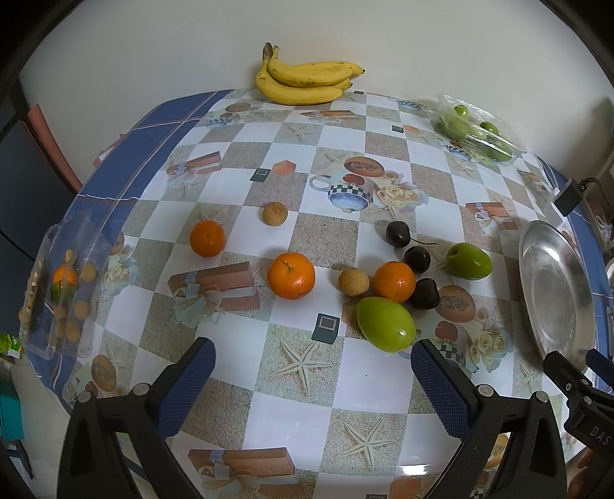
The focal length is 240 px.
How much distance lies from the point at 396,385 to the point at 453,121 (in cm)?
42.3

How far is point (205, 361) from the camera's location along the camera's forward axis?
95mm

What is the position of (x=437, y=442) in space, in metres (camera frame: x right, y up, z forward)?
(0.114, -0.156, 0.148)

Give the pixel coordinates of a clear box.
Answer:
(61, 292)

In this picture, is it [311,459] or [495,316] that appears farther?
[495,316]

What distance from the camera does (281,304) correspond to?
8.24 inches

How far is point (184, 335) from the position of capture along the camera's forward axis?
0.642 feet

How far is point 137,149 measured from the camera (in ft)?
1.12

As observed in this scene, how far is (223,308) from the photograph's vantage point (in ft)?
0.68

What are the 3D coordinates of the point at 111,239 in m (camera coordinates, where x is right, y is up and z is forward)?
(-0.287, 0.044, 0.246)

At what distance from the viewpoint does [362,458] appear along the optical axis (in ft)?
0.49

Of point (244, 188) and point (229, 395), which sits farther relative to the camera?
point (244, 188)

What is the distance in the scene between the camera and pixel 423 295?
191mm

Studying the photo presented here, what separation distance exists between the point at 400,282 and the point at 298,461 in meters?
0.17

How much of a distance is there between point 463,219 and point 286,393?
0.28 meters

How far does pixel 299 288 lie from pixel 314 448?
13.7 centimetres

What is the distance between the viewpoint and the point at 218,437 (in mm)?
155

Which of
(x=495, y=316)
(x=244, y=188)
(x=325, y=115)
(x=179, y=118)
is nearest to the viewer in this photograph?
(x=495, y=316)
